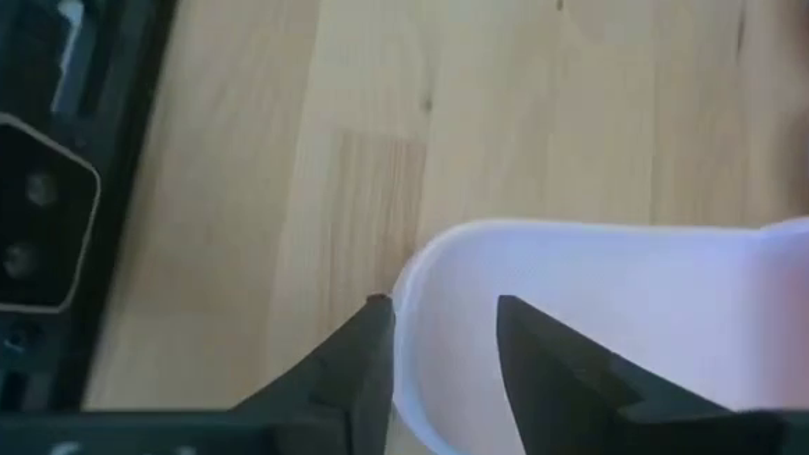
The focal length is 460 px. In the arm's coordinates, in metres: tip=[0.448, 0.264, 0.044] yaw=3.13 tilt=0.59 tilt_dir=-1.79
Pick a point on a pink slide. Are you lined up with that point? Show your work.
Pink slide: pixel (425, 327)
Spot straight below the gripper: (425, 330)
Gap right in the picture ≈ 0.000 m
Gap up in the picture ≈ 0.001 m
Picture right, in the arm's axes = (cos(yaw), sin(yaw)) = (cos(3.13), sin(3.13)) = (-1.000, 0.012)
Picture up, in the arm's axes = (-sin(yaw), cos(yaw)) = (-0.012, -1.000)
Move = gap right * picture right + gap up * picture up = 0.000 * (-1.000, 0.012) + 0.001 * (-0.012, -1.000) = (0.000, -0.001) m
New position = tip + move = (0.448, 0.264) + (0.000, -0.001) = (0.448, 0.263) m
Length of the move = sqrt(0.000^2 + (-0.001)^2) = 0.001 m
Lined up (within 0.02 m)? 0.001 < 0.02, so yes
